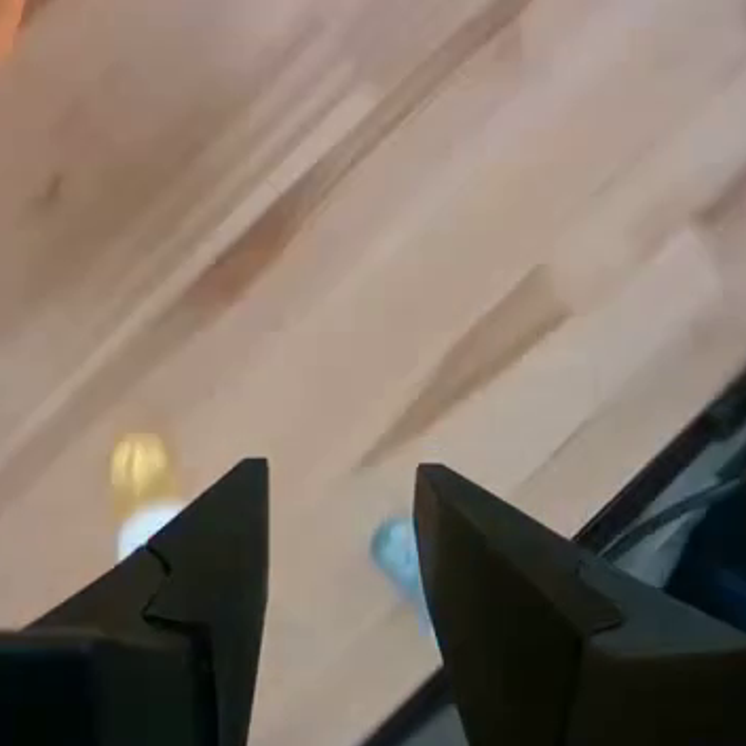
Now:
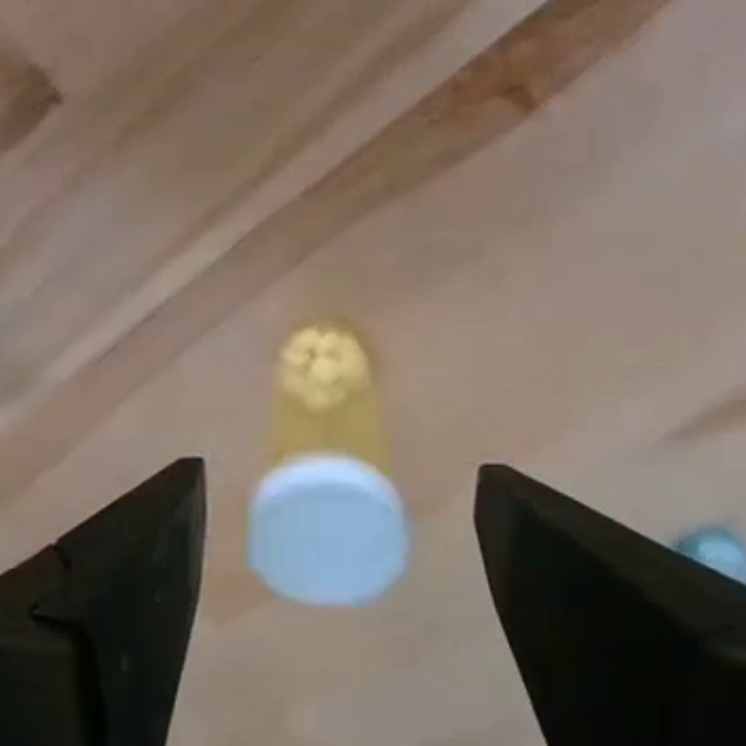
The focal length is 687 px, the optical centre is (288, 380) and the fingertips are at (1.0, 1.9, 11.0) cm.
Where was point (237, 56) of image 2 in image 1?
[64, 286]
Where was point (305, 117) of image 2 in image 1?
[110, 314]
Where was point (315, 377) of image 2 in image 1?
[135, 468]
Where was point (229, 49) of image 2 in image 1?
[58, 283]
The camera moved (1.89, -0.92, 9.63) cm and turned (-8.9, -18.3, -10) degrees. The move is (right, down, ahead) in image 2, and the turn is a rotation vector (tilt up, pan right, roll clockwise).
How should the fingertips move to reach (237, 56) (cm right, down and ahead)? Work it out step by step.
In image 1: (64, 286)
Lens distortion: small
With the camera's turn undone = (64, 286) rotated by (8.9, 18.3, 10) degrees = (315, 162)
Parallax in y = 162 - 56 = 106 px
Pixels from centre = 162 - 380 = -218 px
Depth = (focal length × move down - pixels from centre × move ahead) / parallax = (687 × (-0.92) - (-218) × 9.63) / 106 = (-632.04 - (-2099.34)) / 106 = 1467.3 / 106 = 13.8 cm
Right of the camera = (x - centre x) × depth / focal length = (237 - 288) × 13.8 / 687 = -1.0 cm
Down from the camera = (y - centre y) × depth / focal length = (56 - 380) × 13.8 / 687 = -6.5 cm
Offset = (right, down, depth) - fingertips = (-1.0, -6.5, 13.8) - (1.0, 1.9, 11.0) = (-2.0, -8.4, 2.8) cm
Between the fingers? no
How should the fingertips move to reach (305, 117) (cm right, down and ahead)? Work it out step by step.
In image 1: (110, 314)
Lens distortion: small
With the camera's turn undone = (110, 314) rotated by (8.9, 18.3, 10) degrees = (354, 196)
Parallax in y = 196 - 117 = 79 px
Pixels from centre = 196 - 380 = -184 px
Depth = (focal length × move down - pixels from centre × move ahead) / parallax = (687 × (-0.92) - (-184) × 9.63) / 79 = (-632.04 - (-1771.92)) / 79 = 1139.88 / 79 = 14.4 cm
Right of the camera = (x - centre x) × depth / focal length = (305 - 288) × 14.4 / 687 = 0.4 cm
Down from the camera = (y - centre y) × depth / focal length = (117 - 380) × 14.4 / 687 = -5.5 cm
Offset = (right, down, depth) - fingertips = (0.4, -5.5, 14.4) - (1.0, 1.9, 11.0) = (-0.6, -7.4, 3.4) cm
Between the fingers? no
